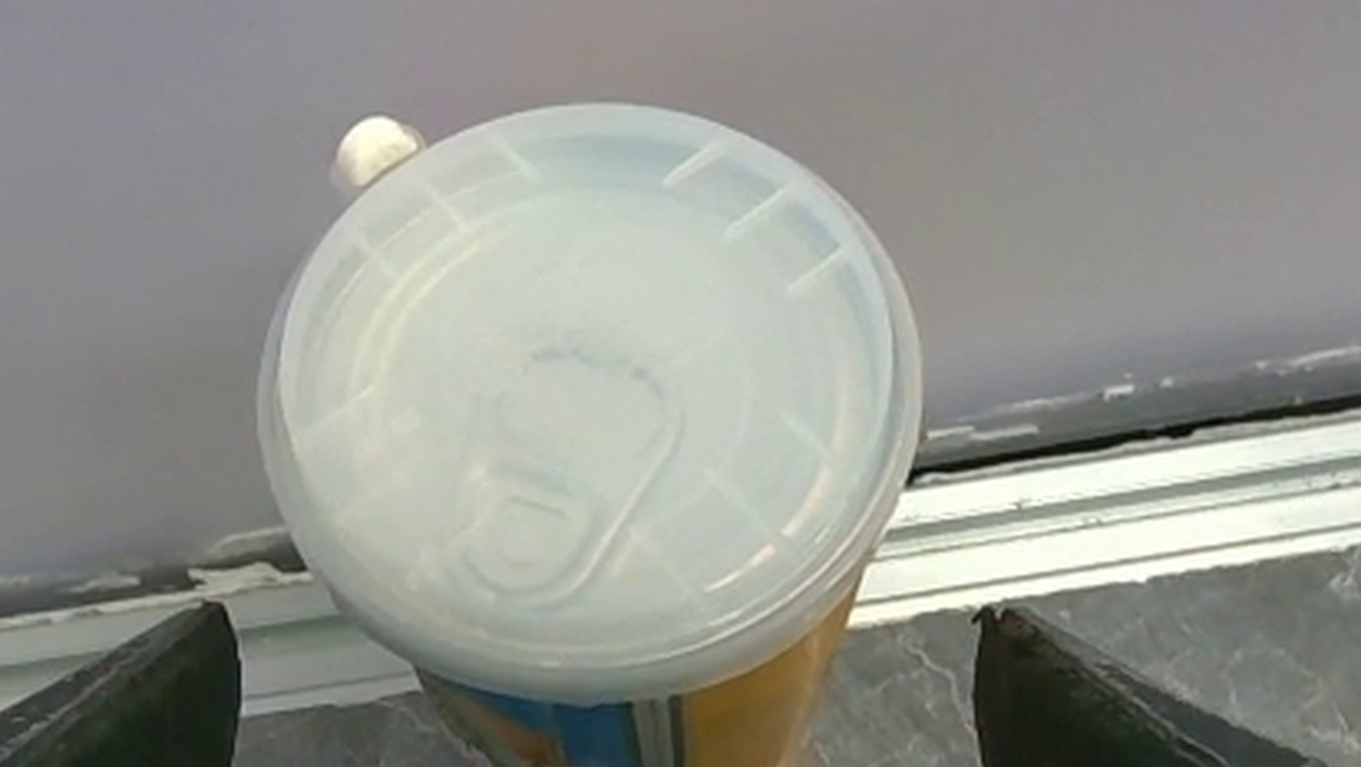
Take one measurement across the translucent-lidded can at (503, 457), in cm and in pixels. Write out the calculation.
Real span ~ 6.2 cm
Edge pixels: (261, 372), (856, 582)
Apparent span = sqrt((856 - 261)**2 + (582 - 372)**2) = 631 px
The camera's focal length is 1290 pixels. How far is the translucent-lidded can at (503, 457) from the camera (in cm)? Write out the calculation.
Depth = focal length * real span / apparent span = 1290 * 6.2 / 631 = 12.7 cm
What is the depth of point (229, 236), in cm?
22.8
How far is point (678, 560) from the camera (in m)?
0.116
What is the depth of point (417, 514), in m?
0.120
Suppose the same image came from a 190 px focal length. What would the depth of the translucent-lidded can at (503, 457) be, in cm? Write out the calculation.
Depth = focal length * real span / apparent span = 190 * 6.2 / 631 = 1.9 cm
